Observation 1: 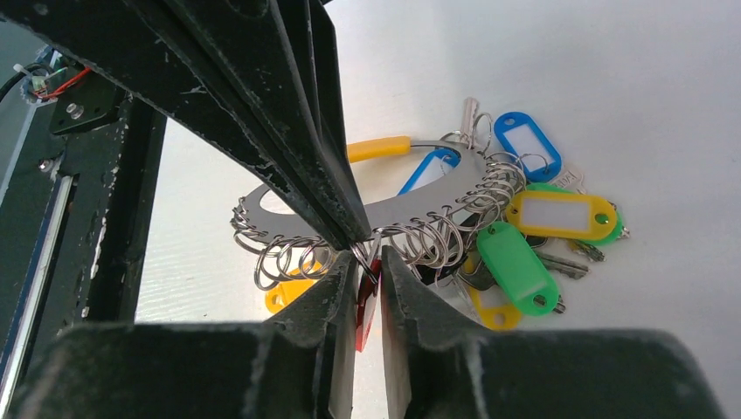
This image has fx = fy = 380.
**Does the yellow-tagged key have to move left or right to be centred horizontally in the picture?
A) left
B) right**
A

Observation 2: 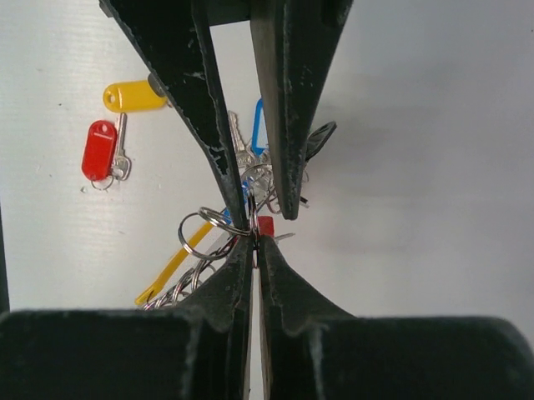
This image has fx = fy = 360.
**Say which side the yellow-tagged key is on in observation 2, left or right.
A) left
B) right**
A

